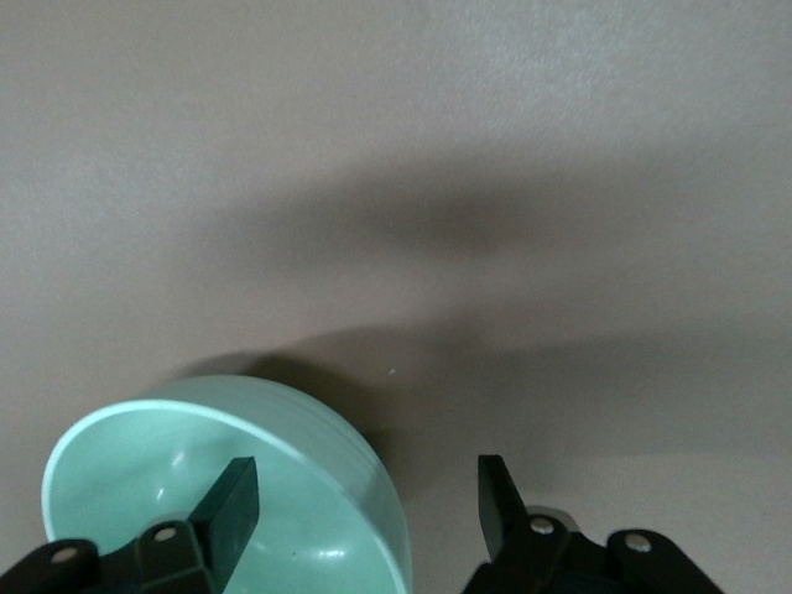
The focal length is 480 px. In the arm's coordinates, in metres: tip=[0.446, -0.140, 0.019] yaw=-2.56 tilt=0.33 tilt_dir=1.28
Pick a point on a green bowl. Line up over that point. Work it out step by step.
Green bowl: at (139, 463)
Going straight down, the gripper lands at: (388, 430)
Error right in the picture ≈ -0.095 m
Error up in the picture ≈ -0.014 m
Picture right, in the arm's axes = (cos(yaw), sin(yaw)) = (cos(-2.56), sin(-2.56)) = (-0.836, -0.549)
Picture up, in the arm's axes = (-sin(yaw), cos(yaw)) = (0.549, -0.836)
Move = error right × picture right + error up × picture up = -0.095 × (-0.836, -0.549) + (-0.014) × (0.549, -0.836) = (0.072, 0.064) m
Target = tip + move = (0.446, -0.140) + (0.072, 0.064) = (0.518, -0.076) m
Distance to move = √(0.072² + 0.064²) = 0.096 m
Lined up to begin with (within 0.02 m)? 0.096 ≥ 0.02, so no
